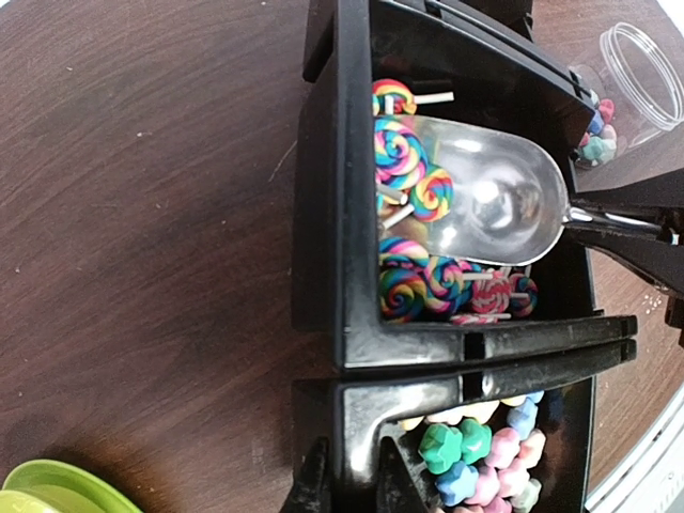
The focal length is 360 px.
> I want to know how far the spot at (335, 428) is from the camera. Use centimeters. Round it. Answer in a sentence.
The range from the camera to the spot at (335, 428) is 7 centimeters.
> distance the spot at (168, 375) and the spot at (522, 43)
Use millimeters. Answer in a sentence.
The spot at (522, 43) lies at a distance from the spot at (168, 375) of about 254 millimeters.
